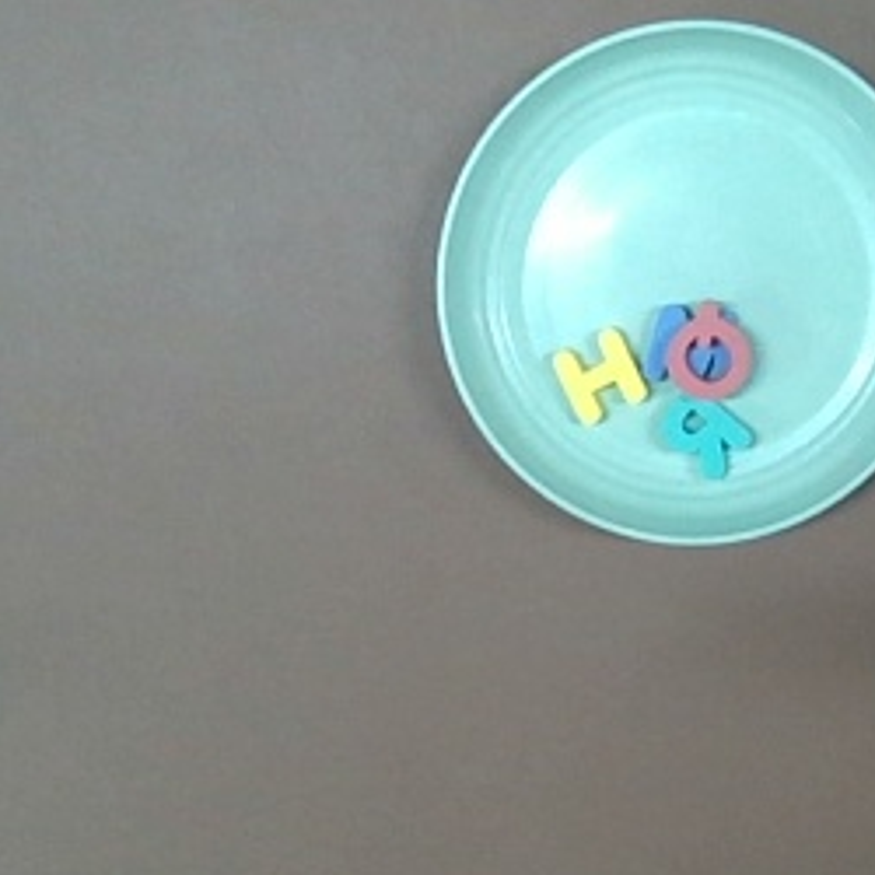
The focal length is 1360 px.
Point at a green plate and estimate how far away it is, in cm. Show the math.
Pixel: (827, 190)
Edge pixels: (696, 22), (696, 544)
Size in pixels = 544 - 22 = 522 px
Physical size ≈ 20.1 cm
Distance from the camera = focal length · physical size / size in pixels = 1360 · 20.1 / 522 = 52.4 cm
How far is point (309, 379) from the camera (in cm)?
56.5
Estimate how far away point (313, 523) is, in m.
0.576
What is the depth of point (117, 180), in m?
0.554
